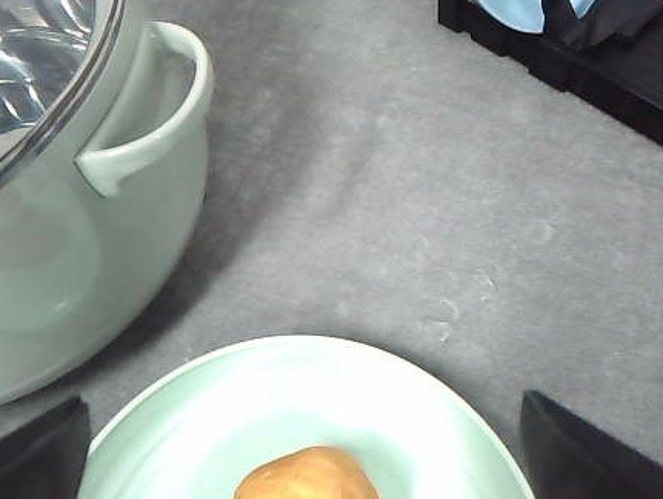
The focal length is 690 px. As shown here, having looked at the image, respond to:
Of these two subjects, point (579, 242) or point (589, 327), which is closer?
point (589, 327)

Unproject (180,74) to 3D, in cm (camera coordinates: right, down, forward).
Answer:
(-6.3, -7.2, 28.7)

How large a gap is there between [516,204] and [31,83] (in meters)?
0.28

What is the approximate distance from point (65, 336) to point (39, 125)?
0.320 feet

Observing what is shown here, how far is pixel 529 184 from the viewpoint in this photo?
0.37 meters

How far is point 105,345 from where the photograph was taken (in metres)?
0.32

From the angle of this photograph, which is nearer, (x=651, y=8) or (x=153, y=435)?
(x=153, y=435)

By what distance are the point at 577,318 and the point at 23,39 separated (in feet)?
1.06

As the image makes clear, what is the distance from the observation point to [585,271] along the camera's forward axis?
1.106 feet

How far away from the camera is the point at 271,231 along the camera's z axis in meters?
0.37

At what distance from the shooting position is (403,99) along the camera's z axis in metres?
0.41

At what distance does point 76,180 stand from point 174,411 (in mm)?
115

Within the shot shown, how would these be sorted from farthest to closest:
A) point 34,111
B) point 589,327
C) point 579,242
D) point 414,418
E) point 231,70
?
point 231,70 → point 34,111 → point 579,242 → point 589,327 → point 414,418

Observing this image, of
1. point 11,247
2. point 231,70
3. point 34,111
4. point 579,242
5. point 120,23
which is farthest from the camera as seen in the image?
point 231,70

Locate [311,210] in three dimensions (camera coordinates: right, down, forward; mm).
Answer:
(-11, -21, 375)

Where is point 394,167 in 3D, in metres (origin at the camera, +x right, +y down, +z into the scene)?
(0.035, -0.045, 0.382)

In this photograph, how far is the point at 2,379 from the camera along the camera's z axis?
0.29 m

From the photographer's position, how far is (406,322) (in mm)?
335

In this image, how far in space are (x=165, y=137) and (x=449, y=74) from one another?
21.6 cm

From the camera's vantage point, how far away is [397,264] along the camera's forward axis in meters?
0.35

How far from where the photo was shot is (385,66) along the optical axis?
0.42 meters

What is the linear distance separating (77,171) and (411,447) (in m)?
0.18

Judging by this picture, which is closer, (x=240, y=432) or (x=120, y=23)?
(x=120, y=23)
